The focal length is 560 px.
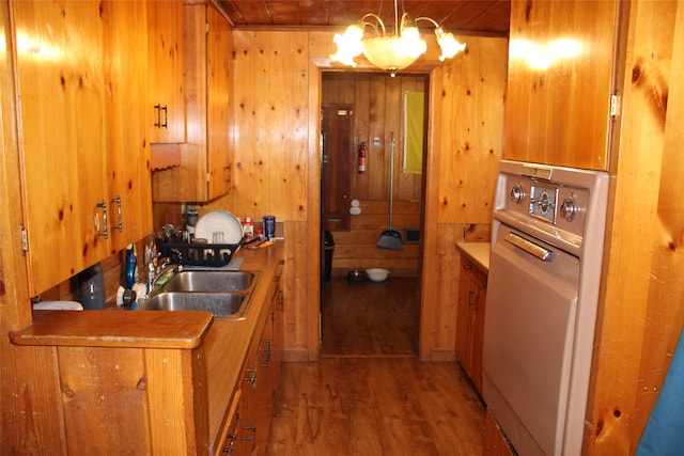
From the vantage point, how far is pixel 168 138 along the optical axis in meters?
2.51

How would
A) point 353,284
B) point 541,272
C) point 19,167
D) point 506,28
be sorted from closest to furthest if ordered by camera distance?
point 19,167
point 541,272
point 506,28
point 353,284

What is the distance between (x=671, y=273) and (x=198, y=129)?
2242mm

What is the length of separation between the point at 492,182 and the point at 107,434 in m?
3.32

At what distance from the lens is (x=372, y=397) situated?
359 cm

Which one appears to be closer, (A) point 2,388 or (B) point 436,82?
(A) point 2,388

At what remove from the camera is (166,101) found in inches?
95.4

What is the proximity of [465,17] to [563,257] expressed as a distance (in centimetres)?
233

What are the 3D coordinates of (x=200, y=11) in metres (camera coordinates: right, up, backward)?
(-0.73, 1.11, -2.89)

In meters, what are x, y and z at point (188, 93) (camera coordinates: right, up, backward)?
(-0.78, 0.69, -2.87)

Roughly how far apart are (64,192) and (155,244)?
1926 millimetres

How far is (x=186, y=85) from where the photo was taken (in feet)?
9.36

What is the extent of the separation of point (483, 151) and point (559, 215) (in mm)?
2389

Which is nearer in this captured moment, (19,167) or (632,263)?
(19,167)

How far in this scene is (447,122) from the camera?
392 centimetres

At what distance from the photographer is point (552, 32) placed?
1.80 m

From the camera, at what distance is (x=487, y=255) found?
353 cm

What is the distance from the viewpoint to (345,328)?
4.87m

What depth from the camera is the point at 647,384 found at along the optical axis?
1562 millimetres

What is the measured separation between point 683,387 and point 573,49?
972 millimetres

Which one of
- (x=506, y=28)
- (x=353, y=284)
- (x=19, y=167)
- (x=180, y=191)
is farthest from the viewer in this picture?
(x=353, y=284)

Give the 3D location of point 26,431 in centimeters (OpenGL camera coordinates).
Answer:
(-67, -44, -120)

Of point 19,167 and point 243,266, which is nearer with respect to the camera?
point 19,167
